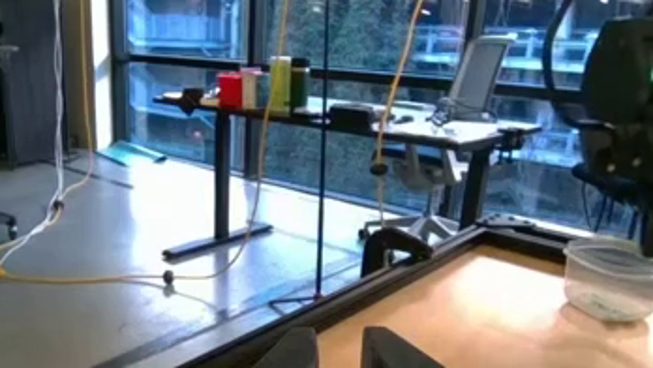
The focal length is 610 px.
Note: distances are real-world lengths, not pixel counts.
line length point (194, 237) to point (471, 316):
2.71 m
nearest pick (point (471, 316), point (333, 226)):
point (471, 316)
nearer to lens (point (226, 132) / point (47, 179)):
point (226, 132)
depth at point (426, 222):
3.18 m
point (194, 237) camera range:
3.17 m
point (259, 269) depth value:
2.84 m
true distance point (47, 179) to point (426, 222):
2.57 m
